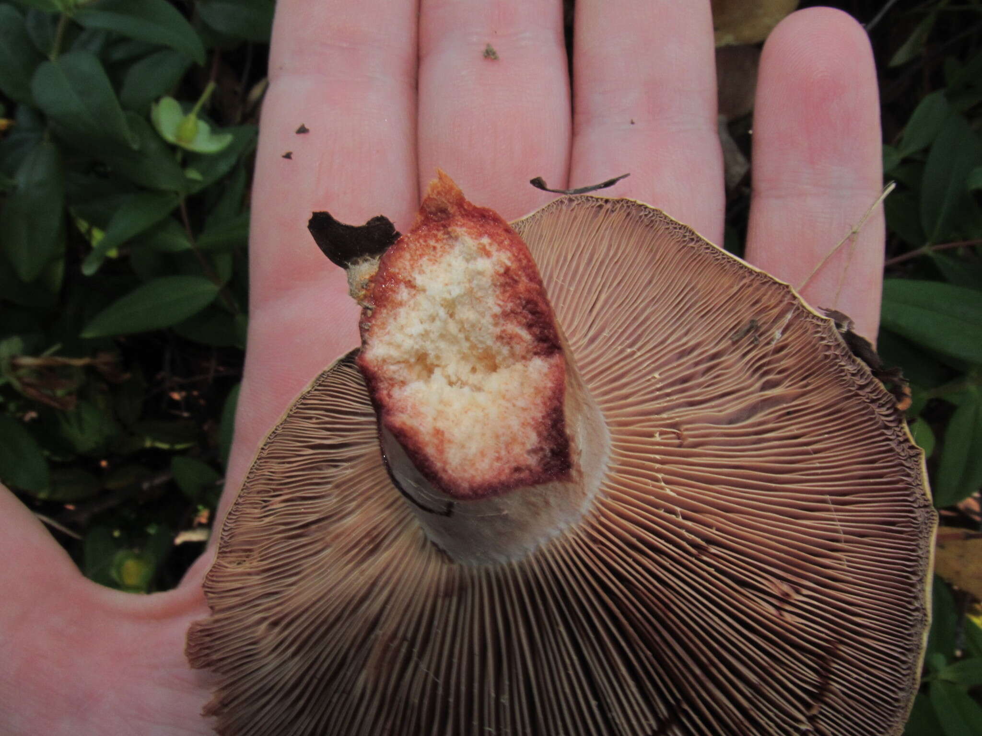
[INFO] measured distance the green leaf at pixel (153, 306) to the mushroom stem at pixel (471, 381) (inches): 3
[INFO] depth of the dark leaf fragment at pixel (872, 359) (inches): 4
[INFO] the green leaf at pixel (153, 306) overall length (inches): 1
[INFO] more distant of the green leaf at pixel (153, 306) / the mushroom stem at pixel (471, 381): green leaf
